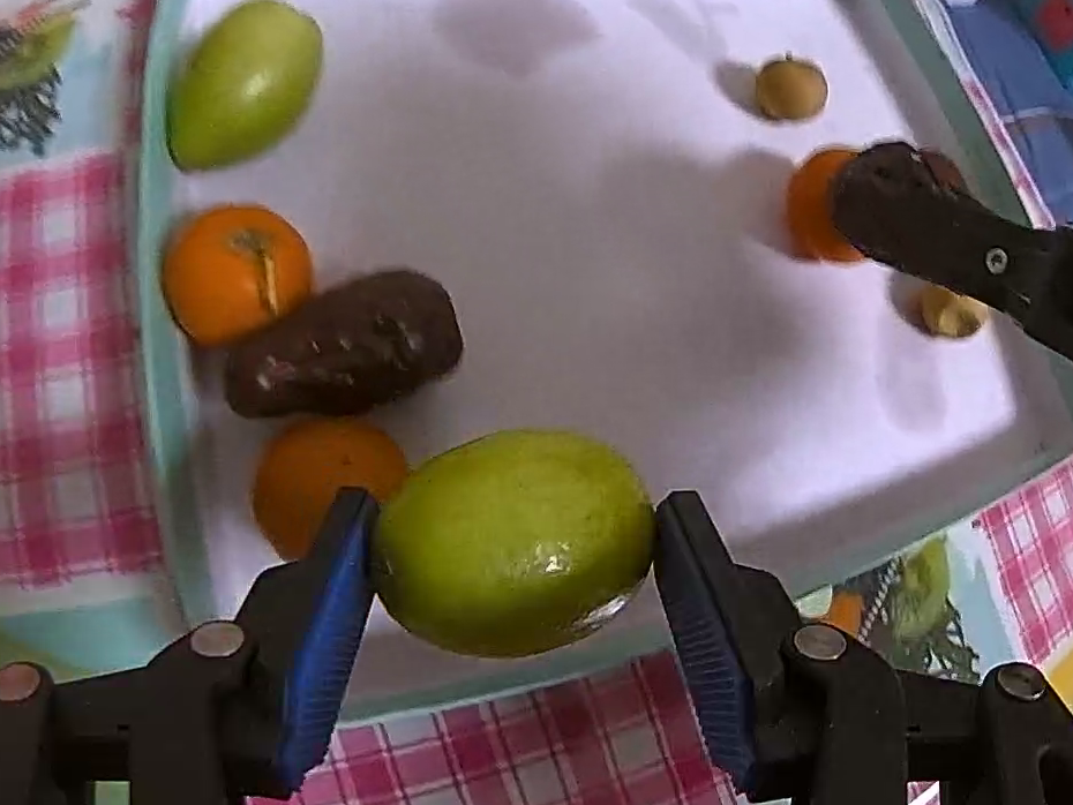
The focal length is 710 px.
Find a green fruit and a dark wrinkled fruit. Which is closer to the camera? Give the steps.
Green fruit: pixel (512, 544), depth ≈ 9.7 cm
Dark wrinkled fruit: pixel (379, 336), depth ≈ 14.9 cm
Comparison: 9.7 < 14.9
Closer: green fruit
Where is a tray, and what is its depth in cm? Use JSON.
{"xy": [526, 122], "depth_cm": 21.4}
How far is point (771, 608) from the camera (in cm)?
8.0
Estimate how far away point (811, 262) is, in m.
0.217
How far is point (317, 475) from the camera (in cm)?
13.8
